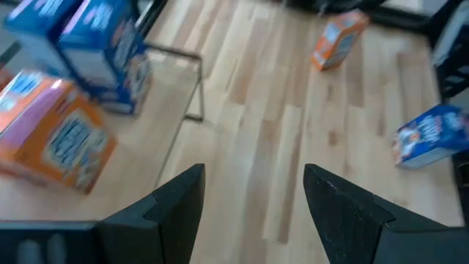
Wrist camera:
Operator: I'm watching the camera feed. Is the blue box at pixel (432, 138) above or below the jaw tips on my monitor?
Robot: above
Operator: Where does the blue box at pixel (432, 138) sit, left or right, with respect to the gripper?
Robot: right
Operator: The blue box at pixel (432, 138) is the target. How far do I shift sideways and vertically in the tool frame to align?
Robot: right: 323 millimetres / down: 88 millimetres
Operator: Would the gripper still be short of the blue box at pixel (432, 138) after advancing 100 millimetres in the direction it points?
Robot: yes
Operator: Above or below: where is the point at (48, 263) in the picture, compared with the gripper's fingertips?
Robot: below
